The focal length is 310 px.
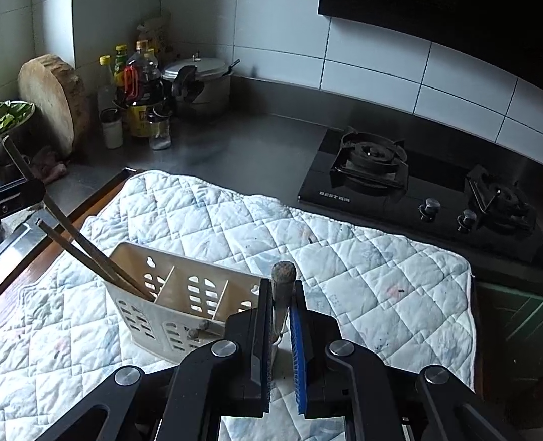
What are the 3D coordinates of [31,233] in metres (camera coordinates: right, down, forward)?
(-0.526, 0.032, 0.531)

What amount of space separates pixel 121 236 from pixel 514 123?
48.09 inches

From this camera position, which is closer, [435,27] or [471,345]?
[471,345]

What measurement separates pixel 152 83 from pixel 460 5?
36.59 inches

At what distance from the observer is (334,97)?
3.220 feet

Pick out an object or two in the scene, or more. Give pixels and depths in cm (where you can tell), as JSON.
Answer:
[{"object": "gas hob", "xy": [419, 181], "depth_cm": 83.1}, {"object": "round wooden board", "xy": [52, 101], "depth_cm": 61.4}, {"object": "chopstick", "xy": [281, 282]}, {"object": "white slotted utensil caddy", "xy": [157, 302]}, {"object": "quilted cloth", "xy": [328, 262], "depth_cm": 52.8}, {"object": "pot", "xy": [197, 81], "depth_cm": 85.7}]

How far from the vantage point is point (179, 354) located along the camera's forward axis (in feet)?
1.12

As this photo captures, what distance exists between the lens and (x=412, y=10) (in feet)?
2.23

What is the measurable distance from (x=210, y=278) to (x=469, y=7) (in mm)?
965

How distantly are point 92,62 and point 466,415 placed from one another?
3.579ft

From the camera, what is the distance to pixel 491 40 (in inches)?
24.88

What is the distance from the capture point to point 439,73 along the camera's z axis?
2.691ft

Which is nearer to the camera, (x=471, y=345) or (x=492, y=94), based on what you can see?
(x=471, y=345)

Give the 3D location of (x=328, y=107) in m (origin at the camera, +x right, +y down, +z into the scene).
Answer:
(0.194, -0.389, 1.005)

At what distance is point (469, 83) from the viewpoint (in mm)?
796

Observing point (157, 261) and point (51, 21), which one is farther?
point (51, 21)

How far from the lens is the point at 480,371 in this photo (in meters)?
0.37

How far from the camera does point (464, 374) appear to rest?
36.0 cm
